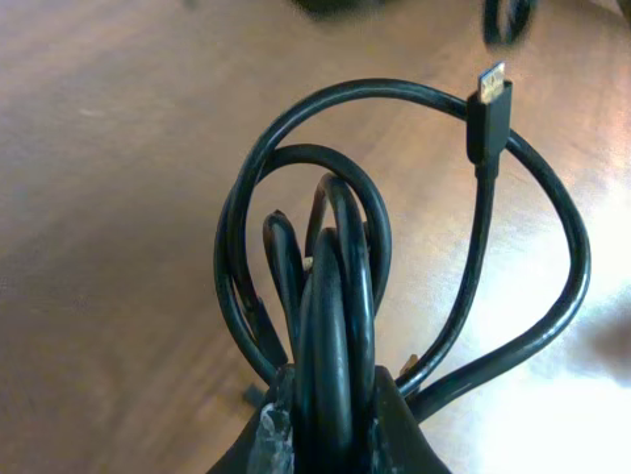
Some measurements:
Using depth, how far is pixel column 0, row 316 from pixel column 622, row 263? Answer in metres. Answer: roughly 0.490 m
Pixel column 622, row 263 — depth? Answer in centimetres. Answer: roughly 38.0 cm
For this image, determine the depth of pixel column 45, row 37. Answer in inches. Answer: roughly 15.9 in
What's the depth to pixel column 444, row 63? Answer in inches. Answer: roughly 19.9 in
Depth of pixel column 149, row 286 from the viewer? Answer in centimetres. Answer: roughly 29.2 cm
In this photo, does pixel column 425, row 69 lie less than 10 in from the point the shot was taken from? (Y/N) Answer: N
